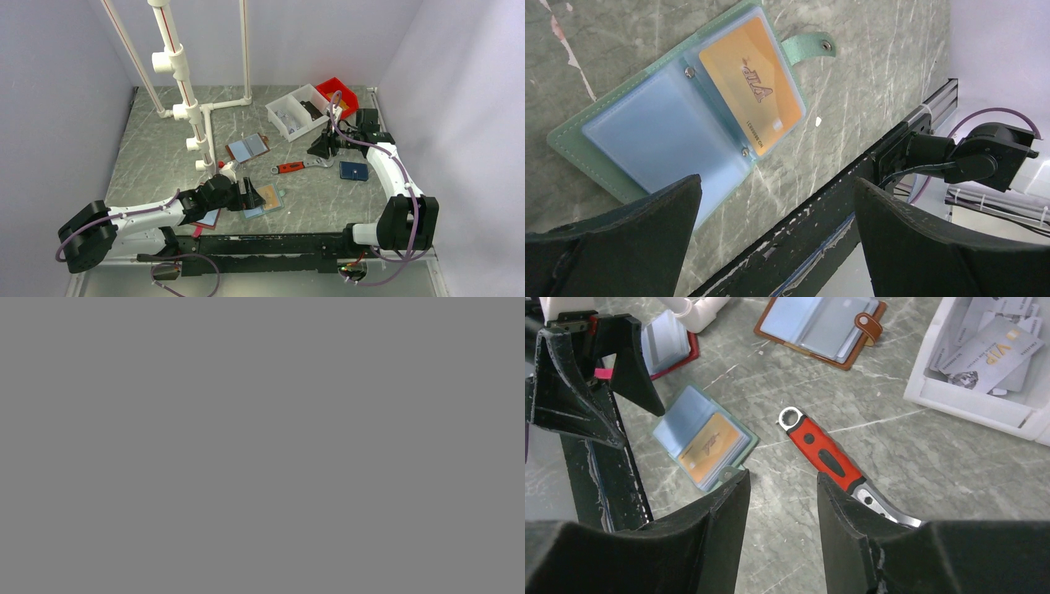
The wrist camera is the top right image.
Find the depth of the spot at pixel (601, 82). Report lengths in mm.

Looks like 141 mm.

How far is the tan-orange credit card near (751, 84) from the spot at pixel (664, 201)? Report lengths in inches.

I'd say 4.3 in.

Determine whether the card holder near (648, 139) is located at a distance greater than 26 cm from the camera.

no

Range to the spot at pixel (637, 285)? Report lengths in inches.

Maybe 3.4 in.

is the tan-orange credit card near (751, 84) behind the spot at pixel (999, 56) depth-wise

no

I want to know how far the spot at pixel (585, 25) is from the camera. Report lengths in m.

It's 0.132 m away.

